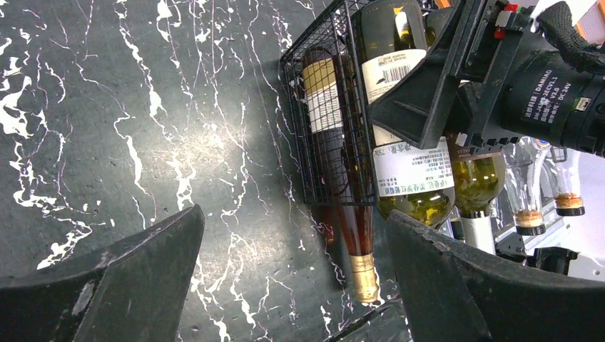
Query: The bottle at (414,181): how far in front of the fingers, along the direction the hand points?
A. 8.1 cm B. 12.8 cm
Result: A
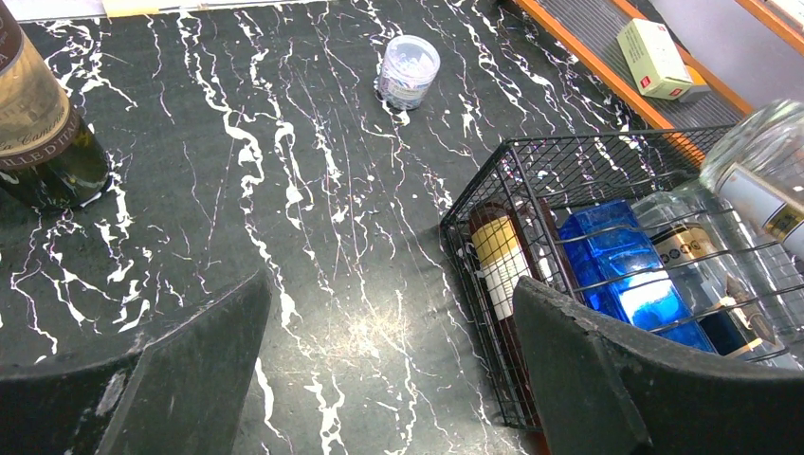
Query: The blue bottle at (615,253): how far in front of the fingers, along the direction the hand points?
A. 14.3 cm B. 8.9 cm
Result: A
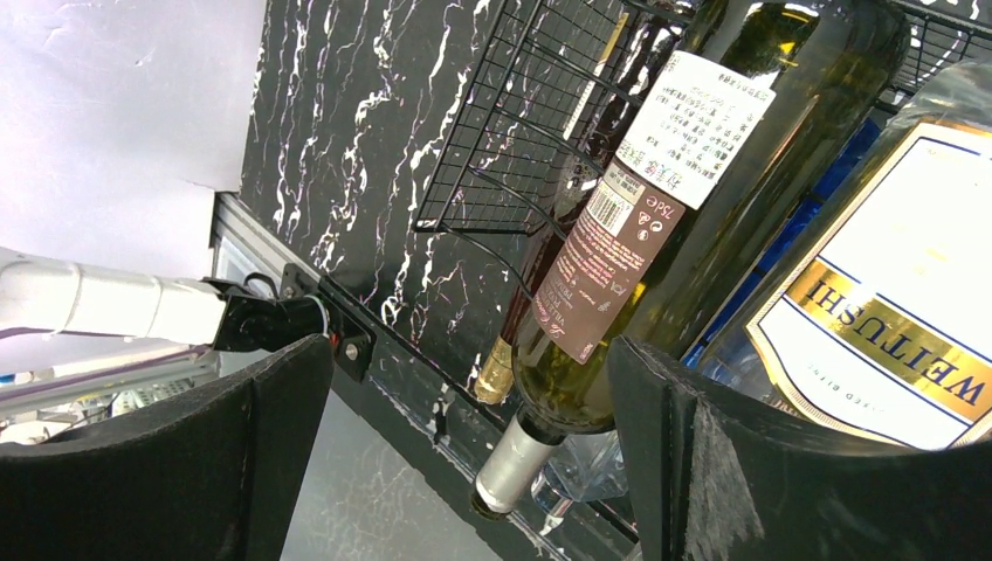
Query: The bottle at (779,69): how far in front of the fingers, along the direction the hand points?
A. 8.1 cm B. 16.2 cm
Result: A
